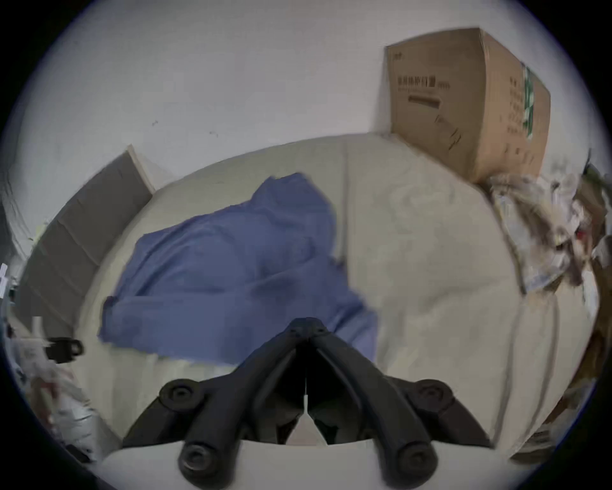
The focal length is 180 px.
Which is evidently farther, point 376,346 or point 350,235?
point 350,235

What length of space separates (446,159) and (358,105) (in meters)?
0.540

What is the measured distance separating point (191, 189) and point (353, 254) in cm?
77.1

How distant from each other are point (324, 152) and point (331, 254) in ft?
1.666

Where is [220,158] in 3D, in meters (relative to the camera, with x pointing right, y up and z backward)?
(-0.476, 0.484, -0.858)

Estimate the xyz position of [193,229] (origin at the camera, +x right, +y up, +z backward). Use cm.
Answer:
(-28.3, 4.0, -40.1)

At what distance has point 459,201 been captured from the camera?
1.052 feet

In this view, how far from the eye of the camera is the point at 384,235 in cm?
29.6

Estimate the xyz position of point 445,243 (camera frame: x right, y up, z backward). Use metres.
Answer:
(0.244, 0.004, -0.256)

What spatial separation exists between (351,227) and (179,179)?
1.110 metres

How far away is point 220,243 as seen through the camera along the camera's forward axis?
1.154 feet

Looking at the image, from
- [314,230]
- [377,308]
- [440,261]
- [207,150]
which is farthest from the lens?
[207,150]

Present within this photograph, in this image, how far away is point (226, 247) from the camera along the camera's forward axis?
339mm

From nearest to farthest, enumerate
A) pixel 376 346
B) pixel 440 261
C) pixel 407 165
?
1. pixel 376 346
2. pixel 440 261
3. pixel 407 165

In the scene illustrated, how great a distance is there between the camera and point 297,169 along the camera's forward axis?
1.824 feet

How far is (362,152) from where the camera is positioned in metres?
0.583

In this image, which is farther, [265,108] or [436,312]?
[265,108]

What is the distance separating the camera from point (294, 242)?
31.8 cm

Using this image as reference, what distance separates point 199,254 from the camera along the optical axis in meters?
0.337

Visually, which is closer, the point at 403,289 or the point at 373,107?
the point at 403,289

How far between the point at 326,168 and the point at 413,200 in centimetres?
28.2

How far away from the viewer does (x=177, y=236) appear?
15.89 inches

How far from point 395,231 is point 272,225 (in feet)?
0.778
